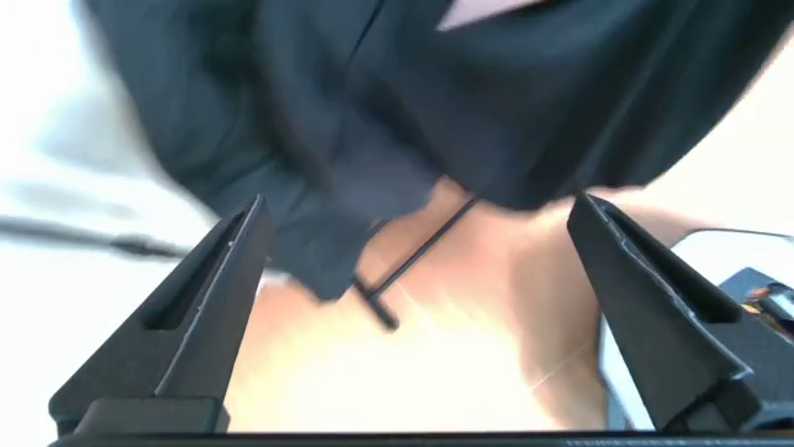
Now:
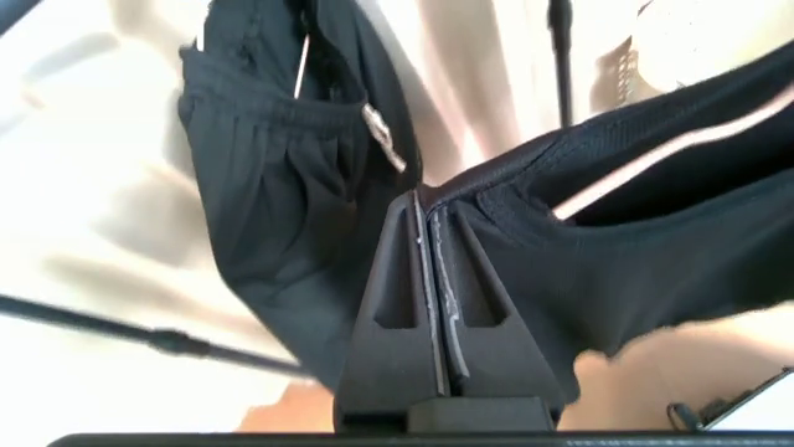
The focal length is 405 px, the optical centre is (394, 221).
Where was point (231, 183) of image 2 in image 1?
[163, 75]
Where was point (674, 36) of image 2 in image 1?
out of view
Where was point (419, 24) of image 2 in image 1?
out of view
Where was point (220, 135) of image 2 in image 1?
[142, 25]
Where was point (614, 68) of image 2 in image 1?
out of view
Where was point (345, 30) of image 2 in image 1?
out of view
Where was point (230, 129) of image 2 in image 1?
[151, 18]
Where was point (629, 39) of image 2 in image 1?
out of view
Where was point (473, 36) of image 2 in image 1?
out of view
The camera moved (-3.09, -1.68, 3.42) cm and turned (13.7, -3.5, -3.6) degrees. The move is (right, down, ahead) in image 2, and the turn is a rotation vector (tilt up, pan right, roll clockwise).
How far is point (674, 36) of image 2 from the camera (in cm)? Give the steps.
In image 1: out of view, so can't triangulate
Depth by eye ≈ 107.0 cm
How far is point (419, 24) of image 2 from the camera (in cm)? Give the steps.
In image 1: out of view, so can't triangulate
Depth by eye ≈ 66.2 cm
